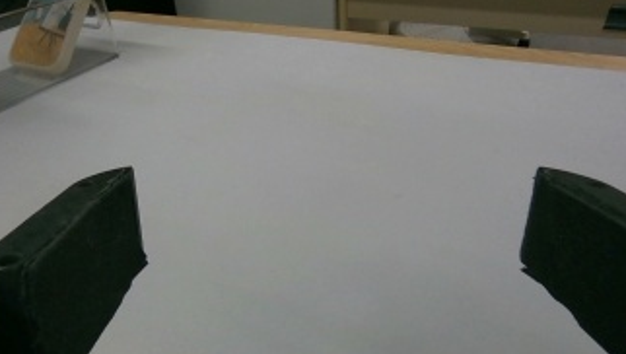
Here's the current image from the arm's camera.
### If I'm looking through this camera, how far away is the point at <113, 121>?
Close to 32.4 cm.

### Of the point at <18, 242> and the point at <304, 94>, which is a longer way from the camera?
The point at <304, 94> is the farther one.

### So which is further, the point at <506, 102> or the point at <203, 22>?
The point at <203, 22> sits farther back.

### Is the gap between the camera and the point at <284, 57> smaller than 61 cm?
yes

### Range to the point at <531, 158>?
The point at <531, 158> sits about 26.2 cm away.

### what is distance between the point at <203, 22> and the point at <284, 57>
25.9 cm

